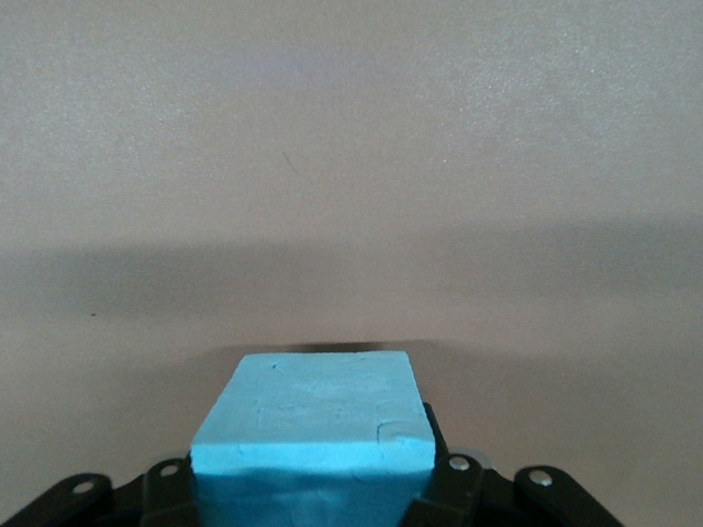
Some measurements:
Depth estimate for the spot at (x=311, y=145), please. Answer in cm. Digits only.
17.0
What is the distance between the light blue cube at (x=312, y=446) and the spot at (x=163, y=177), measured point to point (cm)? Digits only.
12.6
From where this photo was taken, how far away is the spot at (x=303, y=204) (cm)? Digits only.
17.5
